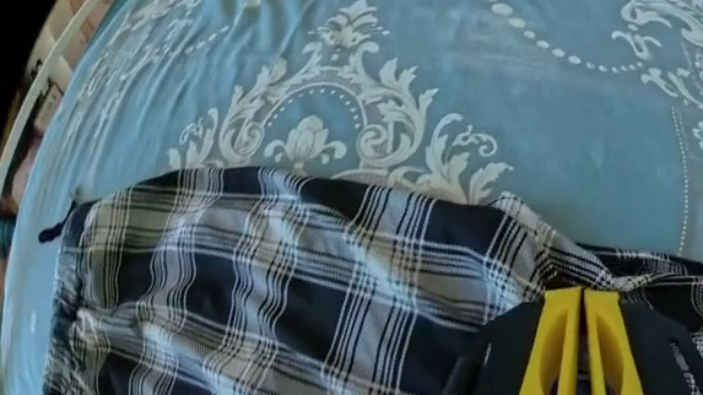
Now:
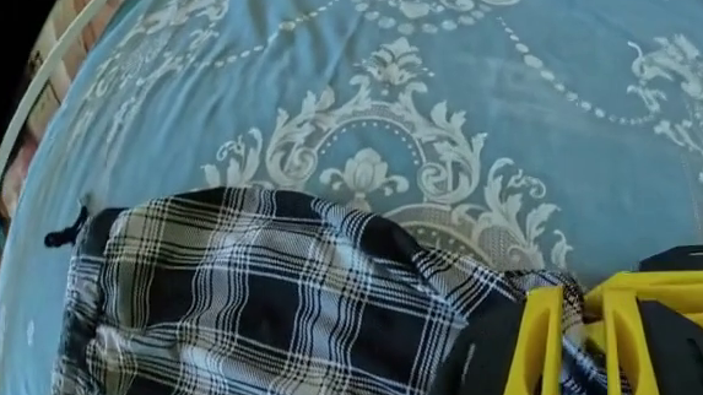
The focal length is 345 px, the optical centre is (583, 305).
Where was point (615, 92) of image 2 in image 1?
[597, 39]
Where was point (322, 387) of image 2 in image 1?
[248, 362]
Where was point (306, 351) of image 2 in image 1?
[241, 326]
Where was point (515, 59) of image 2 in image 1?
[481, 8]
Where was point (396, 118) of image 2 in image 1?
[343, 82]
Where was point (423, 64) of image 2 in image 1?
[379, 23]
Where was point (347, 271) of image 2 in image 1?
[277, 244]
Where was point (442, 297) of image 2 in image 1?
[365, 268]
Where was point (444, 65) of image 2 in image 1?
[401, 22]
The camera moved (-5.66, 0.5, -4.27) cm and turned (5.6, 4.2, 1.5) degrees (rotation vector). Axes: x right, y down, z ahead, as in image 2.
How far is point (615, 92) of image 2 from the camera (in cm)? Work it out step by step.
Same point in image 1: (597, 39)
Lens distortion: too large to triangulate
Estimated depth ≈ 38.0 cm
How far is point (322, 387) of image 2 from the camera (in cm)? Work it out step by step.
Same point in image 1: (248, 362)
Lens distortion: too large to triangulate
Estimated depth ≈ 17.8 cm
